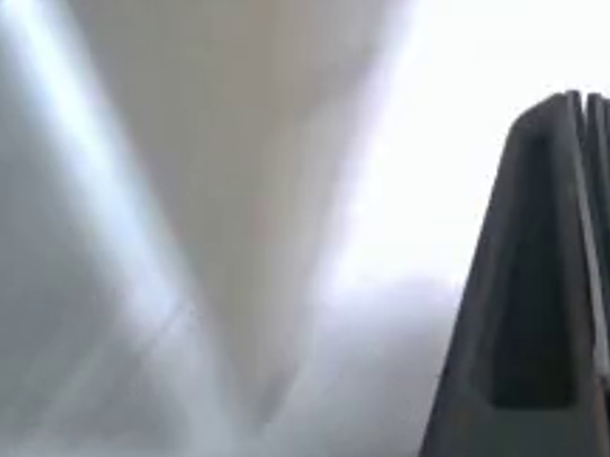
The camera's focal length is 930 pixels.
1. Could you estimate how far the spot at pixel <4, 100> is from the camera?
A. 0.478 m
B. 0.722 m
B.
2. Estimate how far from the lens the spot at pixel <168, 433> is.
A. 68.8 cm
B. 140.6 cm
A.
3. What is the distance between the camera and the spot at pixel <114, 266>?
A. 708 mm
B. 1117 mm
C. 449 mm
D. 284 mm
A.
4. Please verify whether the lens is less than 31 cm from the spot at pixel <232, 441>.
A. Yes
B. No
B.
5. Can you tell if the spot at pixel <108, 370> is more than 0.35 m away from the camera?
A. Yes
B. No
A.
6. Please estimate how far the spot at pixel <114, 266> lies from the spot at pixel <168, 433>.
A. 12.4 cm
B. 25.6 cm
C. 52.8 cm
A.
